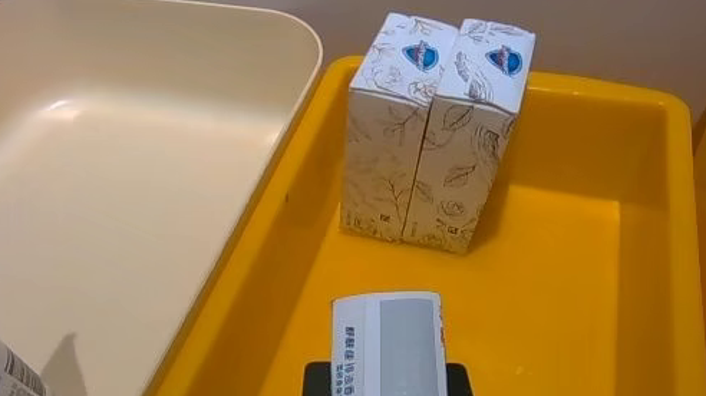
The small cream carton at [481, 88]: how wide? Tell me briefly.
The real width of the small cream carton at [481, 88] is roughly 0.034 m.
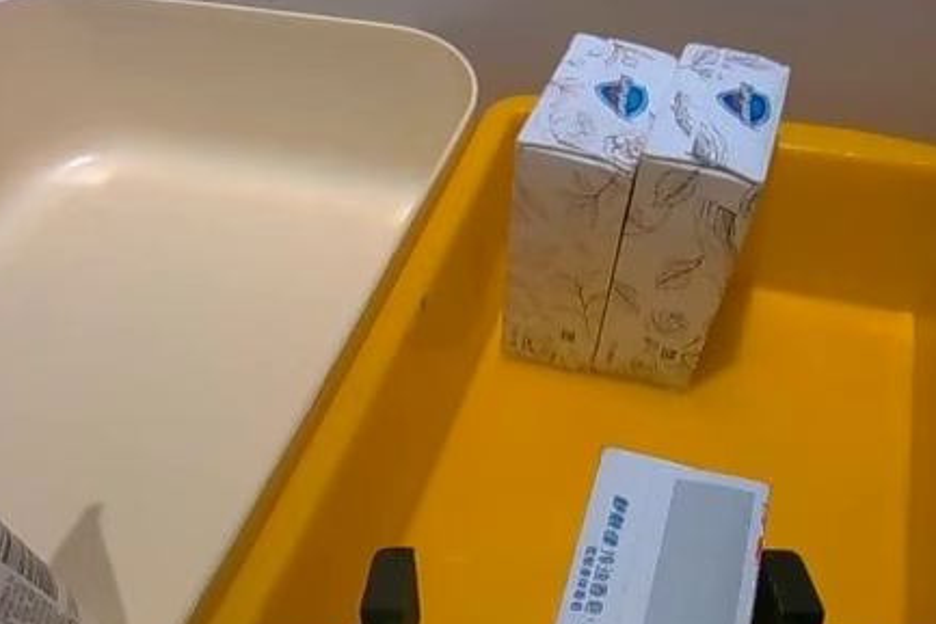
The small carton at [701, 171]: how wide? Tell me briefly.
The real width of the small carton at [701, 171] is roughly 0.034 m.
